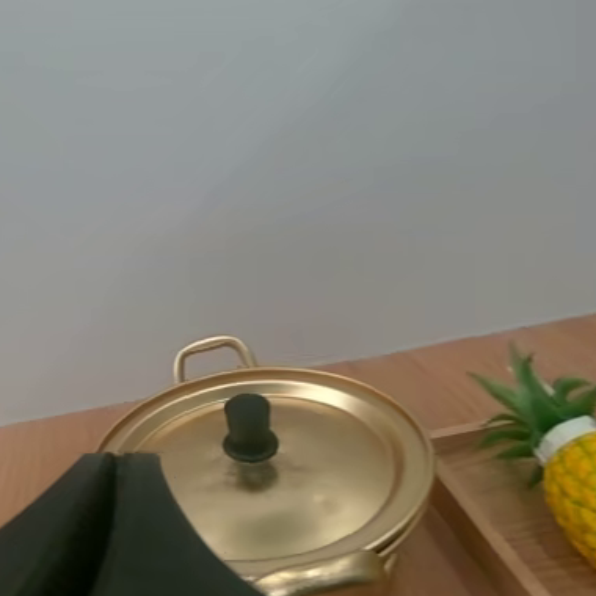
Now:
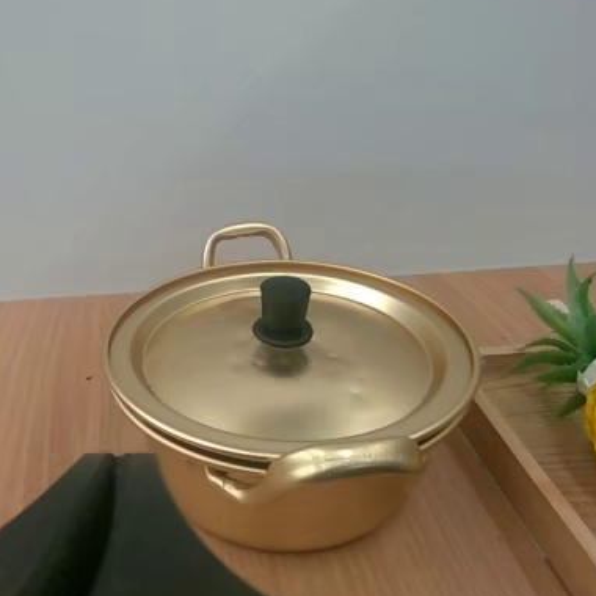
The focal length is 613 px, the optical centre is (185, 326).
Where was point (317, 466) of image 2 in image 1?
[287, 589]
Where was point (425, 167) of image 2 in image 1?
[373, 257]
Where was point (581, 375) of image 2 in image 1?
[535, 450]
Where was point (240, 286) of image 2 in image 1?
[210, 399]
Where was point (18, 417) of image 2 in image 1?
hidden
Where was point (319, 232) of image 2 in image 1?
[284, 328]
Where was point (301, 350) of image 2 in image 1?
[269, 463]
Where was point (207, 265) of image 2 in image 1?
[178, 382]
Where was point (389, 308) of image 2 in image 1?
[349, 405]
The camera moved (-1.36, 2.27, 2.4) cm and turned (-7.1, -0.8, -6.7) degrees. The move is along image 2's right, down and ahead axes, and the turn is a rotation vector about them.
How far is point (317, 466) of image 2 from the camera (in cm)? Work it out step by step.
In image 1: (287, 589)
Lens distortion: small
Without the rotation = (287, 589) rotated by (7.1, 0.8, 6.7) degrees = (265, 514)
Parallax in x = 265 − 317 = -52 px
Pixels from centre = 265 − 185 = 80 px
Depth = (focal length × move right − pixels from centre × move ahead) ÷ parallax = (613 × (-1.36) − 80 × 2.4) ÷ (-52) = (-833.68 − 192) ÷ (-52) = -1025.68 ÷ (-52) = 19.7 cm
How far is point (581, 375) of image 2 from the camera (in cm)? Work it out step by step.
In image 1: (535, 450)
Lens distortion: small
Without the rotation = (535, 450) rotated by (7.1, 0.8, 6.7) degrees = (527, 413)
Parallax in x = 527 − 581 = -54 px
Pixels from centre = 527 − 185 = 342 px
Depth = (focal length × move right − pixels from centre × move ahead) ÷ parallax = (613 × (-1.36) − 342 × 2.4) ÷ (-54) = (-833.68 − 820.8) ÷ (-54) = -1654.48 ÷ (-54) = 30.6 cm
